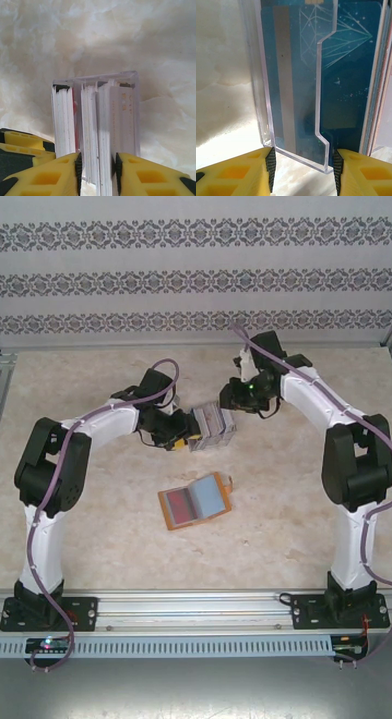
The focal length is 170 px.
how far to strafe and how far to raise or lower to aim at the dark blue card at (349, 55)
right by 1.7 cm; up by 5.7 cm
